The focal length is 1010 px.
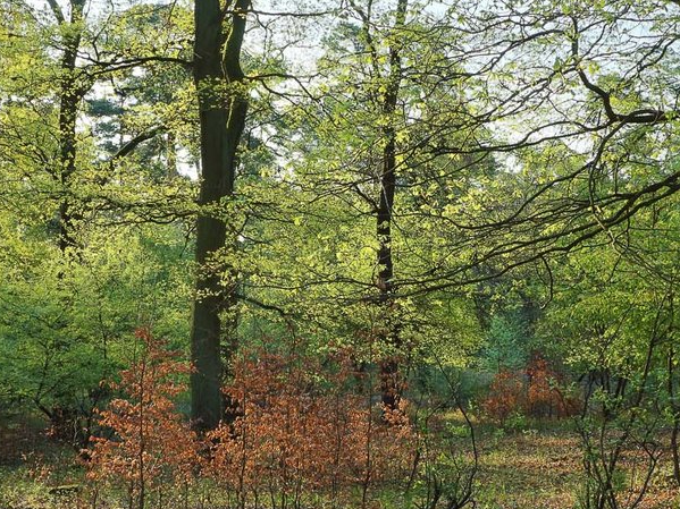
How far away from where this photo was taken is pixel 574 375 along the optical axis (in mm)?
29137

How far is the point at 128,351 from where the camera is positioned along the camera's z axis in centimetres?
1891

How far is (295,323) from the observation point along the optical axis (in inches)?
568

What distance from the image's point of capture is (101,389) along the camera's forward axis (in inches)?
794

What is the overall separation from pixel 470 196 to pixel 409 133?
188cm

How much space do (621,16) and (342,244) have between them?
520 inches

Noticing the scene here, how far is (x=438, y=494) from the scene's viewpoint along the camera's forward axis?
1054 cm

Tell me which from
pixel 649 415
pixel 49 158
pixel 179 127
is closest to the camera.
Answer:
pixel 649 415

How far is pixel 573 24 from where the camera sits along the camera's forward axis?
6.83m

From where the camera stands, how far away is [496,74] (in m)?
6.96

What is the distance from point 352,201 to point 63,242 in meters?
5.77

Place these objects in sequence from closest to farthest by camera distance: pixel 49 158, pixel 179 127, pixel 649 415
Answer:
pixel 649 415
pixel 49 158
pixel 179 127

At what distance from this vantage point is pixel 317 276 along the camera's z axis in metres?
13.9

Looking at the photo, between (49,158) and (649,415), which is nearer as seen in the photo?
(649,415)

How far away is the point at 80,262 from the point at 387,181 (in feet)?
20.5

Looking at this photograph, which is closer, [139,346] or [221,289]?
[221,289]

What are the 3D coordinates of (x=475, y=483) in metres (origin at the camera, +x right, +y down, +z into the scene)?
(1.91, 3.23, 14.02)

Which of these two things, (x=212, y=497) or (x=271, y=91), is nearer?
(x=212, y=497)

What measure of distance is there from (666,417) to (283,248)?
8388 mm

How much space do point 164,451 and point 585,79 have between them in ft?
26.6

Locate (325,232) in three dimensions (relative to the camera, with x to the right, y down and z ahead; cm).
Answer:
(-25, -37, 1839)

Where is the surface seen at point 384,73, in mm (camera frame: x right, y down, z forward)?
(510, -2023, 11430)

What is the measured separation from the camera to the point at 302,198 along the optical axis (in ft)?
59.9
